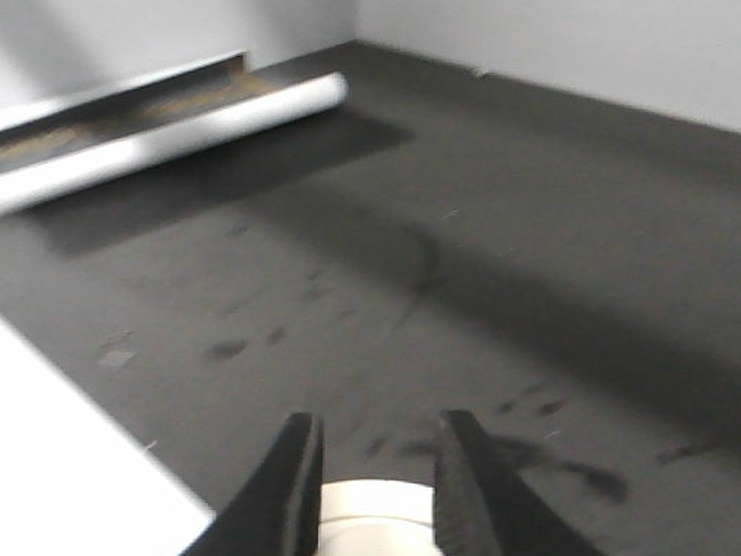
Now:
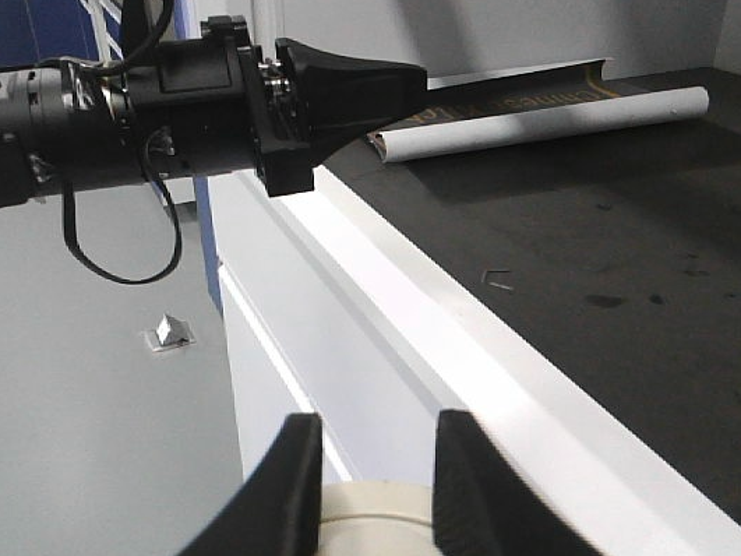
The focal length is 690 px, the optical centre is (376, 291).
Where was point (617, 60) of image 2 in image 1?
[260, 46]
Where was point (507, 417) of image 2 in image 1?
[95, 541]
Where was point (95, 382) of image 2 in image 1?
out of view
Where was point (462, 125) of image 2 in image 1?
[84, 155]
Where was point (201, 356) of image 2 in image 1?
out of view
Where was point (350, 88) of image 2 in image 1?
out of view
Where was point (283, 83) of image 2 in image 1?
out of view
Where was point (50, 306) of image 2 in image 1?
out of view
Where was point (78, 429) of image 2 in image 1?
out of view
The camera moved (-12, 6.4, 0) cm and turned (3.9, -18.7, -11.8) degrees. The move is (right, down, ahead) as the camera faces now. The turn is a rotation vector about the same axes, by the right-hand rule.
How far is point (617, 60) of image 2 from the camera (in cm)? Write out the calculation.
Match in image 1: (260, 46)
Lens distortion: small
Without the rotation = (260, 46) rotated by (-3.9, 18.7, 11.8) degrees = (533, 101)
Shift in x = 533 − 617 = -84 px
Pixels from centre = 533 − 376 = 157 px
Depth = (focal length × move right − pixels from centre × move ahead) ÷ shift = (690 × (-12) − 157 × 0) ÷ (-84) = (-8280 − 0) ÷ (-84) = -8280 ÷ (-84) = 98.6 cm
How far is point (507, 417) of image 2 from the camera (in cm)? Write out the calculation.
Match in image 1: (95, 541)
Lens distortion: small
Without the rotation = (95, 541) rotated by (-3.9, 18.7, 11.8) degrees = (283, 535)
Shift in x = 283 − 507 = -224 px
Pixels from centre = 283 − 376 = -93 px
Depth = (focal length × move right − pixels from centre × move ahead) ÷ shift = (690 × (-12) − (-93) × 0) ÷ (-224) = (-8280 − 0) ÷ (-224) = -8280 ÷ (-224) = 37.0 cm
